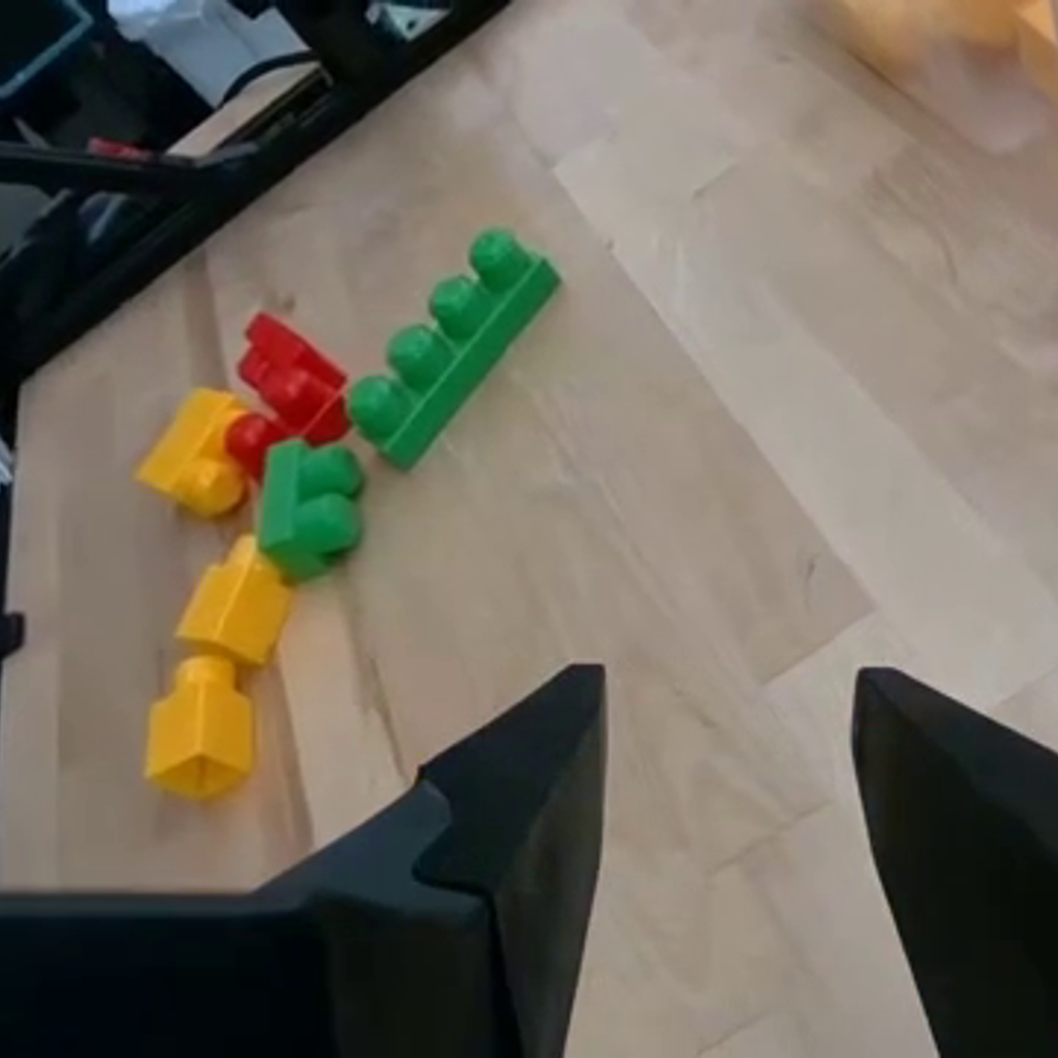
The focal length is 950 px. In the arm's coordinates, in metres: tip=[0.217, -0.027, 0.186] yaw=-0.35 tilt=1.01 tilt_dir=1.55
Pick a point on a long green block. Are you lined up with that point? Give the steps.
Long green block: pixel (454, 348)
Spot straight below the gripper: (1026, 953)
Offset right in the image ≈ -0.208 m
Offset up in the image ≈ 0.286 m
Image right, in the arm's axes = (cos(yaw), sin(yaw)) = (cos(-0.35), sin(-0.35)) = (0.939, -0.343)
Image up, in the arm's axes = (-sin(yaw), cos(yaw)) = (0.343, 0.939)
Move = offset right × image right + offset up × image up = -0.208 × (0.939, -0.343) + 0.286 × (0.343, 0.939) = (-0.097, 0.340) m
New position = tip + move = (0.217, -0.027) + (-0.097, 0.340) = (0.120, 0.313) m
Length of the move = √((-0.097)² + 0.340²) = 0.354 m
Lined up (within 0.02 m)? 0.354 ≥ 0.02, so no
